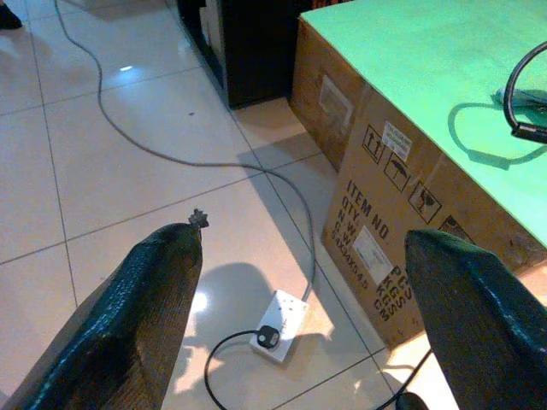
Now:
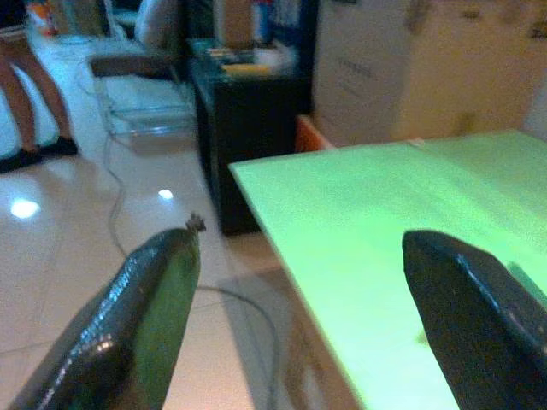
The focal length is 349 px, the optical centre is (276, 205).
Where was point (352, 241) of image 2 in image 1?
[474, 98]
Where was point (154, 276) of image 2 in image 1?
on the gripper
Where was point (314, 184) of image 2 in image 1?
[404, 35]
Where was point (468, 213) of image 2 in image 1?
out of view
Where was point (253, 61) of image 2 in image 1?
out of view
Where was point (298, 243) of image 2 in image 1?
[420, 104]
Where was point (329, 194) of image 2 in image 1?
[426, 45]
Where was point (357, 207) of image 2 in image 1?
[463, 59]
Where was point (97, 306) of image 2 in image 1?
on the gripper
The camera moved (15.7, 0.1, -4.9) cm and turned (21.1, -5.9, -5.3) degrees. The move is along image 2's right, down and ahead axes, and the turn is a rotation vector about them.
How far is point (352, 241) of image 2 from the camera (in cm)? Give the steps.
In image 1: (474, 98)
Lens distortion: small
Corrected for the turn = (474, 98) rotated by (-21.1, 5.9, 5.3) degrees = (520, 248)
Disparity in x = 520 - 352 = 168 px
Pixels from centre = 520 - 276 = 244 px
Depth = (focal length · move right - pixels from centre · move ahead) / disparity = (349 · 15.7 - 244 · (-4.9)) / 168 = (5479.3 - (-1195.6)) / 168 = 6674.9 / 168 = 39.7 cm
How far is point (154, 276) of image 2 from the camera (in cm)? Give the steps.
In image 1: it moves with the camera, so can't triangulate
Depth ≈ 7.1 cm
